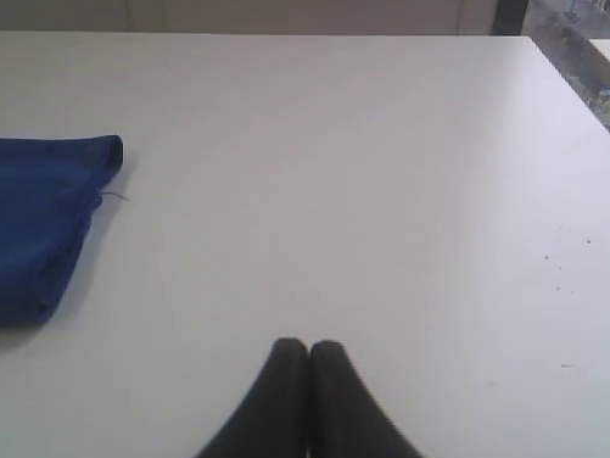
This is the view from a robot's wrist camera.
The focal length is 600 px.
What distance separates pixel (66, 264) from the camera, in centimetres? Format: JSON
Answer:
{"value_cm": 35.3}
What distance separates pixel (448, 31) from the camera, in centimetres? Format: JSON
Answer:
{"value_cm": 85.6}
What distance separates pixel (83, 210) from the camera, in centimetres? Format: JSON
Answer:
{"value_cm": 39.1}
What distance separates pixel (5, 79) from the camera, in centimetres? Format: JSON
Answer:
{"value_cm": 58.9}
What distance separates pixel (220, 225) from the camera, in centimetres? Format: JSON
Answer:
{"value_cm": 40.2}
